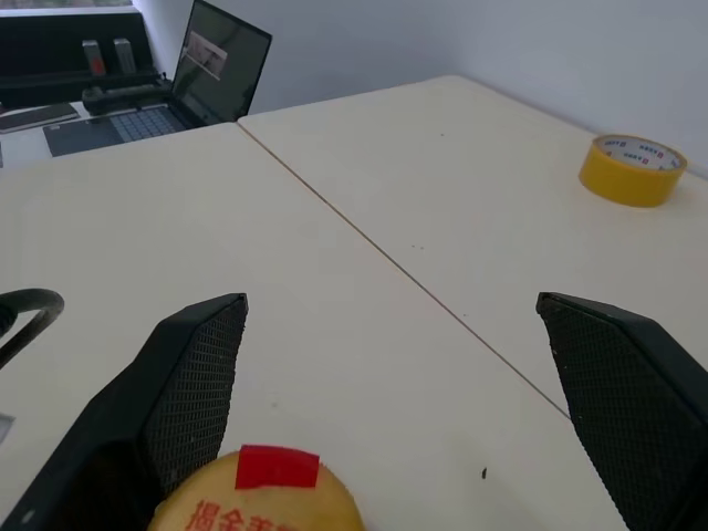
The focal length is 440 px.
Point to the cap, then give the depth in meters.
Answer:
[259,498], 0.059 meters

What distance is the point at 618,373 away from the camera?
0.246 feet

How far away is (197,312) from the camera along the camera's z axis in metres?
0.084

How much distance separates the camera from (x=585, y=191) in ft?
1.482

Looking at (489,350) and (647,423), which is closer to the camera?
(647,423)

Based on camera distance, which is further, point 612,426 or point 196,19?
point 196,19

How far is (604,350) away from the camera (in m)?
0.079

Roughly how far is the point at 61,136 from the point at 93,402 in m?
0.962

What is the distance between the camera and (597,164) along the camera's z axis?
438mm

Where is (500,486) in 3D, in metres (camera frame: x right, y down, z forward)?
(0.075, 0.112, 0.218)

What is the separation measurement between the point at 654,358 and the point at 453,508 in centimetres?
17.6

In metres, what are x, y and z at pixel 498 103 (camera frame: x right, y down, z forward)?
(0.219, -0.240, 0.642)

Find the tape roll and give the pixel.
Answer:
(634, 168)

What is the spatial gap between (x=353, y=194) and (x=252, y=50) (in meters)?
0.464

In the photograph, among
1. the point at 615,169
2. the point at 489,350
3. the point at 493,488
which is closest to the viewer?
the point at 493,488

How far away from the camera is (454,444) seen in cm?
23.5

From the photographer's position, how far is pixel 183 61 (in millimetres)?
910

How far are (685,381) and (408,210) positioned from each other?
352 millimetres

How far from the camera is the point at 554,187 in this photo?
0.457 metres
